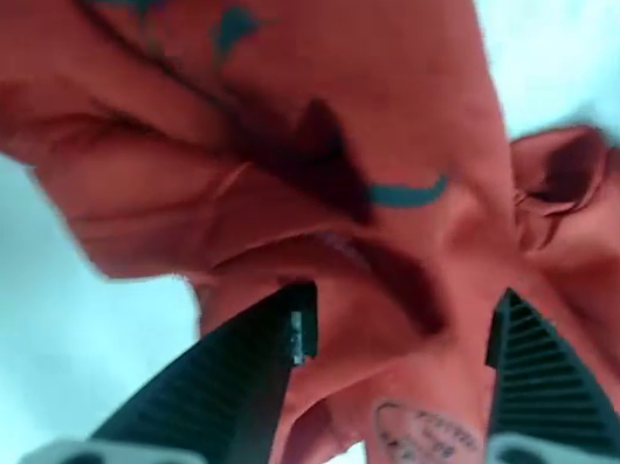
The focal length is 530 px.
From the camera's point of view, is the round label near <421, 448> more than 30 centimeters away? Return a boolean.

false

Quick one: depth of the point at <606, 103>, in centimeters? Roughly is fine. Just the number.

17

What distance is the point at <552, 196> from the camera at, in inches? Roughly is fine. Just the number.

7

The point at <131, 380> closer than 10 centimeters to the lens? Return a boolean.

false

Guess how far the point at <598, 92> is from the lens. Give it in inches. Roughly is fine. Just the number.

7

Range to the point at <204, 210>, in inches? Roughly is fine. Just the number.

6

